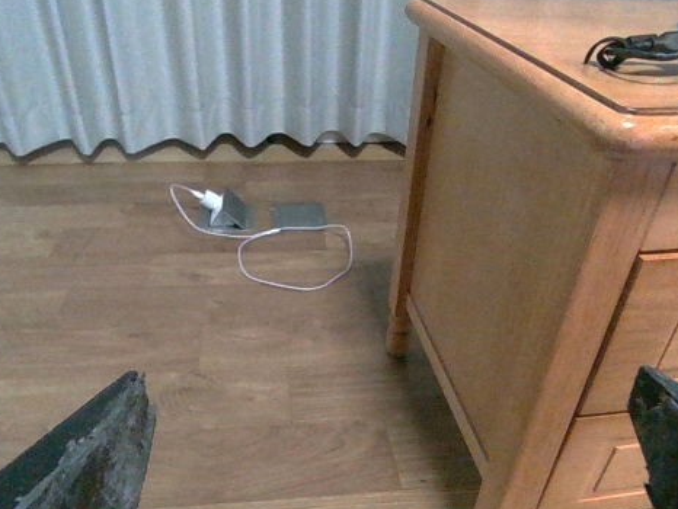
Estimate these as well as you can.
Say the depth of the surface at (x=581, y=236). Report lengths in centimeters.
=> That's 37.4 cm.
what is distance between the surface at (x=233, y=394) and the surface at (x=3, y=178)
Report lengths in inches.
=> 41.5 in or so.
